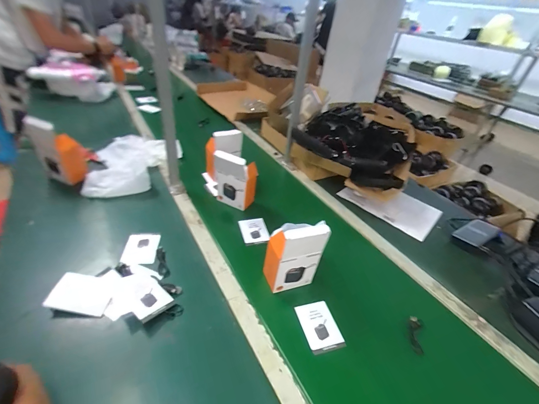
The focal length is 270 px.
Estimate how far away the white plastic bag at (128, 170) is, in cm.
88.0
